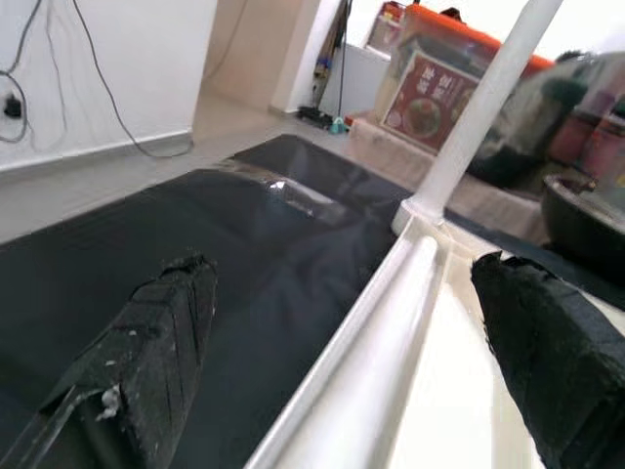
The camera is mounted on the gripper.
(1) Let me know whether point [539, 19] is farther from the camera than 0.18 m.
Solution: Yes.
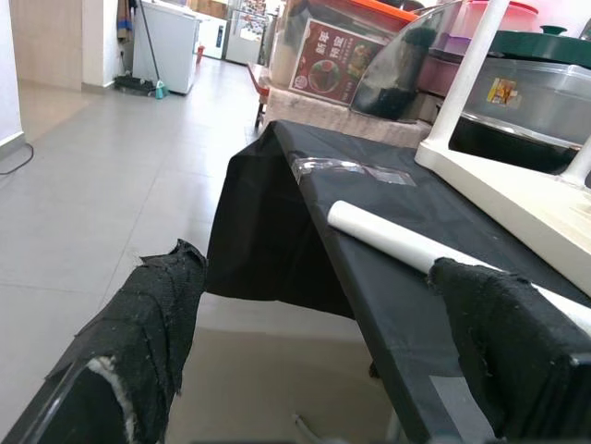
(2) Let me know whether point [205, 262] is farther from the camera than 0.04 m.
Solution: Yes.
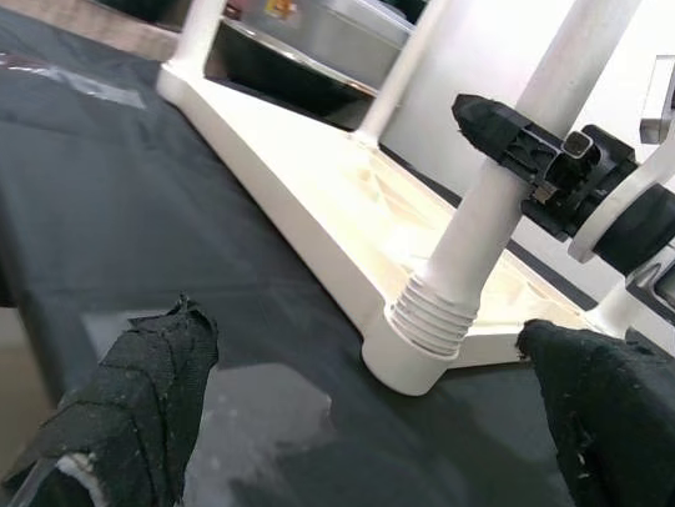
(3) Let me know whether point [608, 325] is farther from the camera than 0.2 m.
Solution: Yes.
